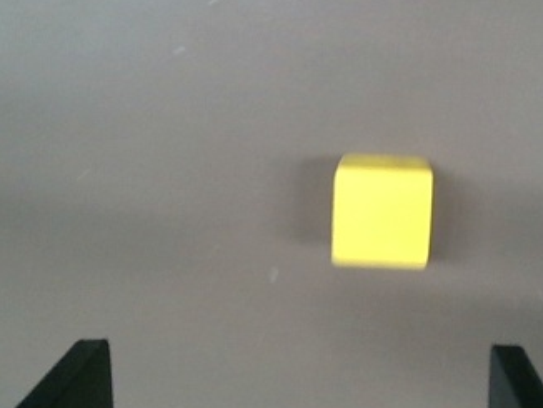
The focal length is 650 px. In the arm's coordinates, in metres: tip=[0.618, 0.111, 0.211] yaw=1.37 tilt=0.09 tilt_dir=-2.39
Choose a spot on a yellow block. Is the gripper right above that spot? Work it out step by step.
Yellow block: at (383, 194)
Going straight down, the gripper lands at: (348, 218)
Offset right in the picture ≈ 0.018 m
Offset up in the picture ≈ 0.013 m
Picture right, in the arm's axes = (cos(yaw), sin(yaw)) = (cos(1.37), sin(1.37)) = (0.199, 0.980)
Picture up, in the arm's axes = (-sin(yaw), cos(yaw)) = (-0.980, 0.199)
Move = offset right · picture right + offset up · picture up = 0.018 · (0.199, 0.980) + 0.013 · (-0.980, 0.199) = (-0.009, 0.020) m
New position = tip + move = (0.618, 0.111) + (-0.009, 0.020) = (0.609, 0.131) m
Length of the move = √((-0.009)² + 0.020²) = 0.022 m
Lined up (within 0.02 m)? 0.022 ≥ 0.02, so no
